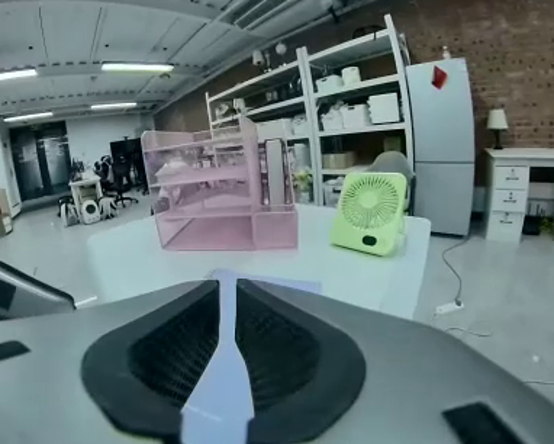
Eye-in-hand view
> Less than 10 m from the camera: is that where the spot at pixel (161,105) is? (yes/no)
Yes.
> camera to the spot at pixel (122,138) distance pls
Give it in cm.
411.9 cm from the camera.
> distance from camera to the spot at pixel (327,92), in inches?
Around 81.3 in.
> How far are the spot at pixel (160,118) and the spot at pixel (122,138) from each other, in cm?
Somewhere around 137.7 cm.
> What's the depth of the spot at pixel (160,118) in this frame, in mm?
I'd estimate 5011 mm.
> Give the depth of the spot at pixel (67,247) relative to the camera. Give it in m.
The camera is 2.153 m from the spot at pixel (67,247).
